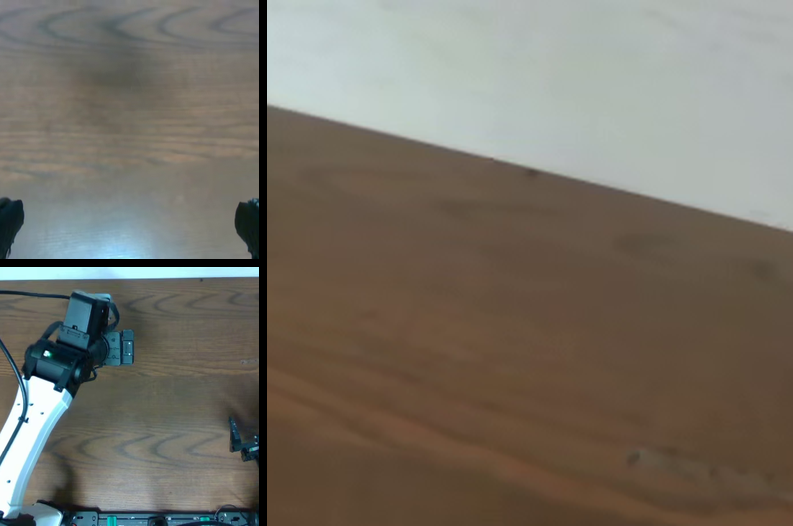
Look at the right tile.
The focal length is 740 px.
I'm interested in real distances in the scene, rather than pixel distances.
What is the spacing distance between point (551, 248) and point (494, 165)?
13.2 centimetres

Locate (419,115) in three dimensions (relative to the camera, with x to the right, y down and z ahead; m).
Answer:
(-0.094, -0.125, 0.625)

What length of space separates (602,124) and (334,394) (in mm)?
341

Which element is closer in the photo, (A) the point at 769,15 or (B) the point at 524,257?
(B) the point at 524,257

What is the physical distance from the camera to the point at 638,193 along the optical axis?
62.4 centimetres

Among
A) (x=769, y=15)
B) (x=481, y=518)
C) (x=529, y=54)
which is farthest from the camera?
(x=529, y=54)

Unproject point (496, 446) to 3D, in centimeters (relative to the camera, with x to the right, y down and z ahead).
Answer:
(-1.6, 8.6, 34.4)

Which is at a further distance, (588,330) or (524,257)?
(524,257)

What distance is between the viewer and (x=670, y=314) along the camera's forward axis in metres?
0.472

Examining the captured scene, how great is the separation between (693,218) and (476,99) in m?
0.200

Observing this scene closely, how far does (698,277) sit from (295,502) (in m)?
0.321

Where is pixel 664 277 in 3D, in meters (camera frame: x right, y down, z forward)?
(0.090, 0.010, 0.511)

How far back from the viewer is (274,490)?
298 mm

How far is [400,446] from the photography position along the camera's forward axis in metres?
0.332

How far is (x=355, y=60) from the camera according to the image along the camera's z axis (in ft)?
2.009

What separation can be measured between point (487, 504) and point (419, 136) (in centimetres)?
39.1

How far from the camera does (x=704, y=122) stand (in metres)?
0.589

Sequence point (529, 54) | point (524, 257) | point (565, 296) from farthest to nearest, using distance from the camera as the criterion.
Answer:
point (529, 54) > point (524, 257) > point (565, 296)

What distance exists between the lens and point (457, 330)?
416 mm

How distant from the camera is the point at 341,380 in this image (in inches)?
14.23

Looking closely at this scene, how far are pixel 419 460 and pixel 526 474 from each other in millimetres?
49

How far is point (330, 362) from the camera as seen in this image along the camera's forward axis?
37.2 centimetres

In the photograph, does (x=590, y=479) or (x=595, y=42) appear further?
(x=595, y=42)
